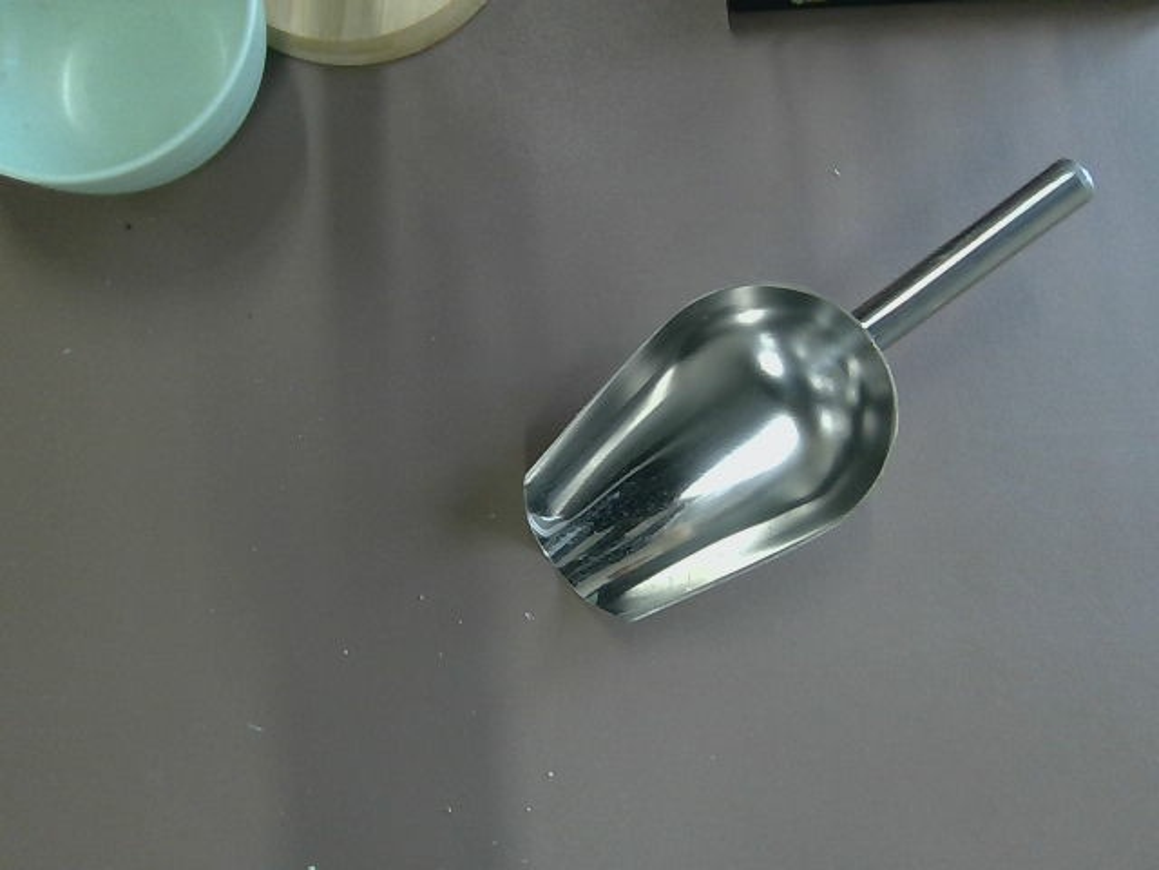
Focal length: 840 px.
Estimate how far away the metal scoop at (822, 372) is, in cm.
30.9
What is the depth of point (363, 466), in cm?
34.6
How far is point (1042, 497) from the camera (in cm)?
34.1
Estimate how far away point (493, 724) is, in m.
0.337
